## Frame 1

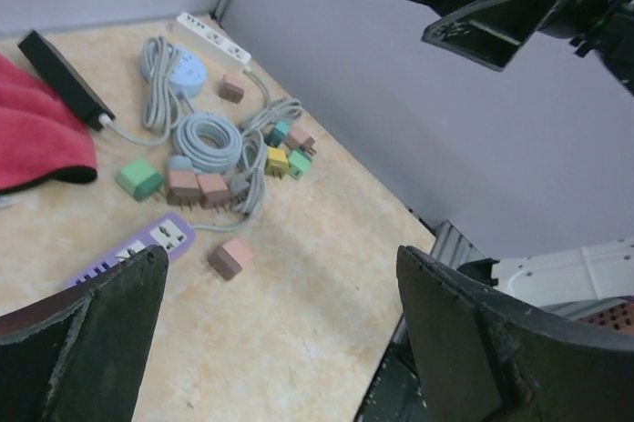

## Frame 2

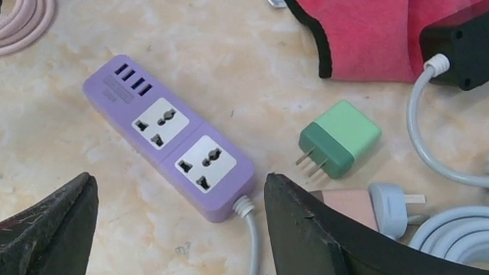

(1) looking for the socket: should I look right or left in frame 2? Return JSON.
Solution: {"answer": "left"}
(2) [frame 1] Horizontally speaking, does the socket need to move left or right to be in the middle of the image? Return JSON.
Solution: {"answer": "right"}
